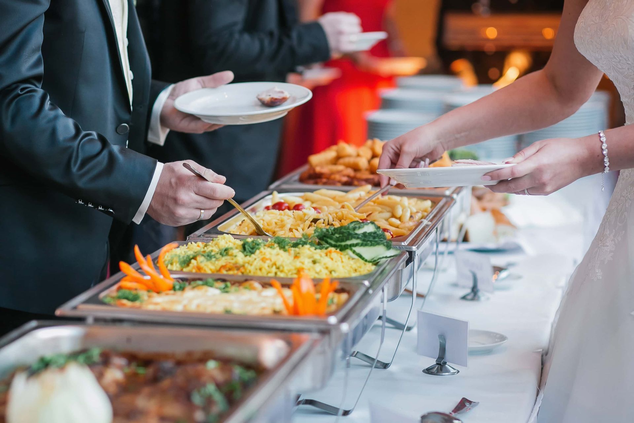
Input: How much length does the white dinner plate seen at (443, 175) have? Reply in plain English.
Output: It comes to about 0.22 m.
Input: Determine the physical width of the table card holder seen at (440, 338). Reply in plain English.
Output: Around 0.09 m across.
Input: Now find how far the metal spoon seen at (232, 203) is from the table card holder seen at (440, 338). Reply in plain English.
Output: Estimated: 0.43 m.
